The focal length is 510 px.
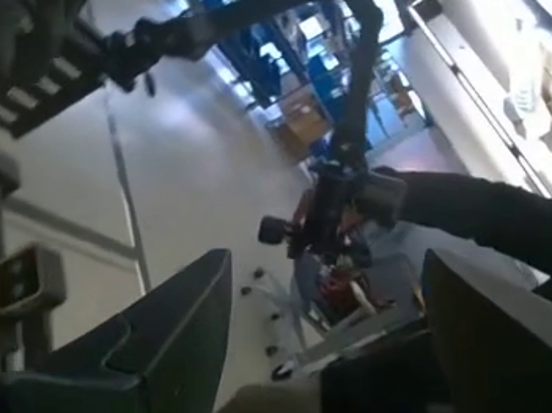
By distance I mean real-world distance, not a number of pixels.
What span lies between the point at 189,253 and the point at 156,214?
0.281m

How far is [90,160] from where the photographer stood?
233.5 centimetres

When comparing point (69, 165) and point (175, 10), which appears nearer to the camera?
point (69, 165)

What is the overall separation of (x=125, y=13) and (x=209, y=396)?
12.887 ft

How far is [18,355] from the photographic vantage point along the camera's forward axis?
1.278 feet

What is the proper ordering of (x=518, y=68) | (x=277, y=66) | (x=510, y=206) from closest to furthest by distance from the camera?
(x=510, y=206)
(x=518, y=68)
(x=277, y=66)

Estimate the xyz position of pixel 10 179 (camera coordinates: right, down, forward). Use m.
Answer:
(-0.245, -0.025, 0.474)

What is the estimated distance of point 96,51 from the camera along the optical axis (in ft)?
2.469

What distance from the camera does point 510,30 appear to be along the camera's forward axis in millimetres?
4200

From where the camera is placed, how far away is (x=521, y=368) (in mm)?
71

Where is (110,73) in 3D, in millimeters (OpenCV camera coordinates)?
(-254, -206, 781)

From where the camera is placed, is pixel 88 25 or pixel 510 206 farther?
pixel 88 25

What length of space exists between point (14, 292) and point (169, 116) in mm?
3225

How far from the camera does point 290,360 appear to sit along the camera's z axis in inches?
114.22

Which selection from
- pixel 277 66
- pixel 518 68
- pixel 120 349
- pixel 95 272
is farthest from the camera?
pixel 277 66

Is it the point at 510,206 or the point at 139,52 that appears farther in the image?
the point at 139,52

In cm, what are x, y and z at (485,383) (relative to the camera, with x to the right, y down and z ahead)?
(3.3, 2.8, 8.1)

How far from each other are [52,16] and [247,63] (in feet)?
15.318

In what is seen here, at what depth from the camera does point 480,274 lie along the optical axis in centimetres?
9.0

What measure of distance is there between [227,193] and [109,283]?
1757 millimetres

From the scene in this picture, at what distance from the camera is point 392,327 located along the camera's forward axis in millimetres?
2747

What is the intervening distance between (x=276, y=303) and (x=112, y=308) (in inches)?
61.60

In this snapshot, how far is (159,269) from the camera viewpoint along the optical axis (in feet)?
7.876
